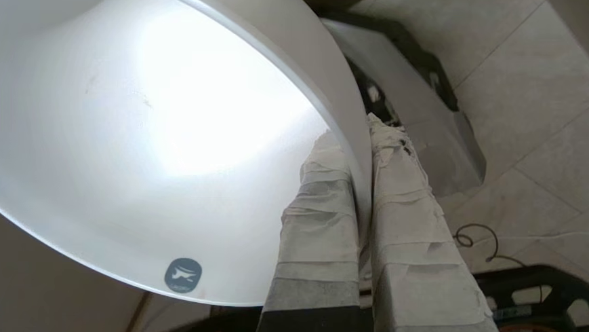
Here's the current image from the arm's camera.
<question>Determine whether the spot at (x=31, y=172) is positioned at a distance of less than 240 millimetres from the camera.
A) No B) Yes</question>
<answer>B</answer>
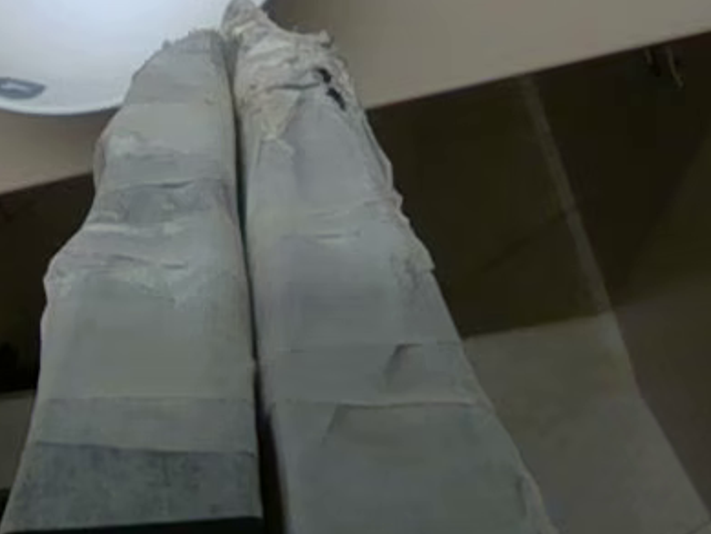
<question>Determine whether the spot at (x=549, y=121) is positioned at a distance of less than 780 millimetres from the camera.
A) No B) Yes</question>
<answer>A</answer>
